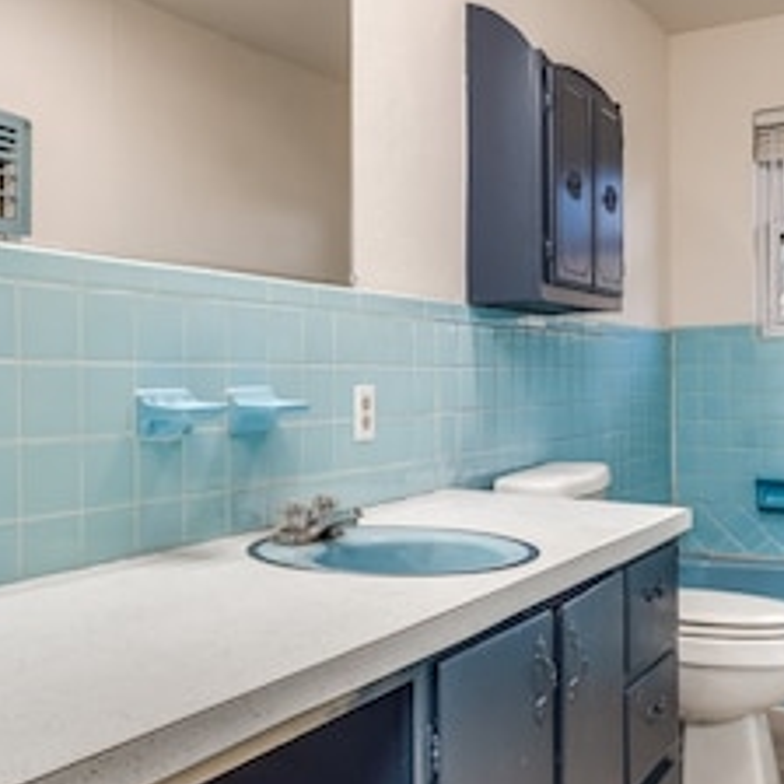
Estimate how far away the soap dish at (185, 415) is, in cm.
147.0
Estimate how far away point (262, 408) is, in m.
1.640
